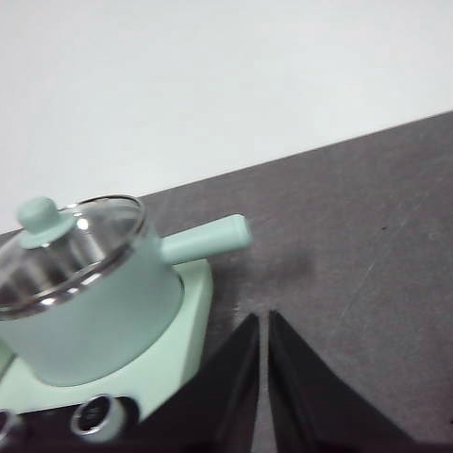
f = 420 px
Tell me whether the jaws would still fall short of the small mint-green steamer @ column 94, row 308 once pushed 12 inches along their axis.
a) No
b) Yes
a
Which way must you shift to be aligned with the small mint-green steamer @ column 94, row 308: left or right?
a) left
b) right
a
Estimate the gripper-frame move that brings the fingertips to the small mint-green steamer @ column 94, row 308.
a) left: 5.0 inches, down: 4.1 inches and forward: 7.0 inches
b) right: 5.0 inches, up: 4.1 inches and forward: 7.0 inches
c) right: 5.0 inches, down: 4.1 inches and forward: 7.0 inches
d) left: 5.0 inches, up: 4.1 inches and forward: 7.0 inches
a
